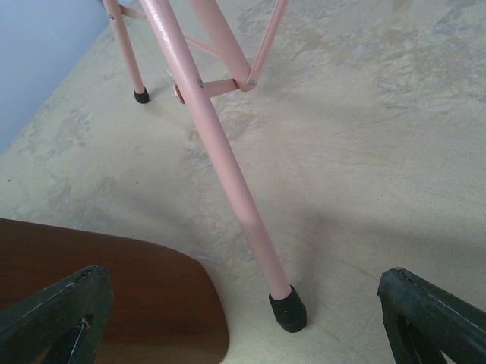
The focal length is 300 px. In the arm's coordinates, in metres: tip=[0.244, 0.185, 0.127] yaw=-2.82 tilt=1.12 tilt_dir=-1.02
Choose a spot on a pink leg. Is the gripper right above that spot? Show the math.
Pink leg: at (289, 310)
Spot straight below the gripper: (326, 334)
Offset right in the picture: about -0.015 m
Offset up in the picture: about 0.010 m
Picture right, in the arm's axes = (cos(yaw), sin(yaw)) = (cos(-2.82), sin(-2.82)) = (-0.949, -0.316)
Picture up, in the arm's axes = (-sin(yaw), cos(yaw)) = (0.316, -0.949)
Move = offset right * picture right + offset up * picture up = -0.015 * (-0.949, -0.316) + 0.010 * (0.316, -0.949) = (0.017, -0.005) m
Goal = tip + move = (0.244, 0.185) + (0.017, -0.005) = (0.261, 0.180) m
Length of the move = sqrt(0.017^2 + (-0.005)^2) = 0.018 m
Lined up (within 0.02 m)? 0.018 < 0.02, so yes
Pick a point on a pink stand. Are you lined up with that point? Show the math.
Pink stand: at (193, 92)
Spot straight below the gripper: (326, 334)
Offset right in the picture: about -0.024 m
Offset up in the picture: about 0.092 m
Picture right, in the arm's axes = (cos(yaw), sin(yaw)) = (cos(-2.82), sin(-2.82)) = (-0.949, -0.316)
Picture up, in the arm's axes = (-sin(yaw), cos(yaw)) = (0.316, -0.949)
Move = offset right * picture right + offset up * picture up = -0.024 * (-0.949, -0.316) + 0.092 * (0.316, -0.949) = (0.052, -0.080) m
Goal = tip + move = (0.244, 0.185) + (0.052, -0.080) = (0.296, 0.105) m
Length of the move = sqrt(0.052^2 + (-0.080)^2) = 0.095 m
Lined up (within 0.02 m)? 0.095 >= 0.02, so no
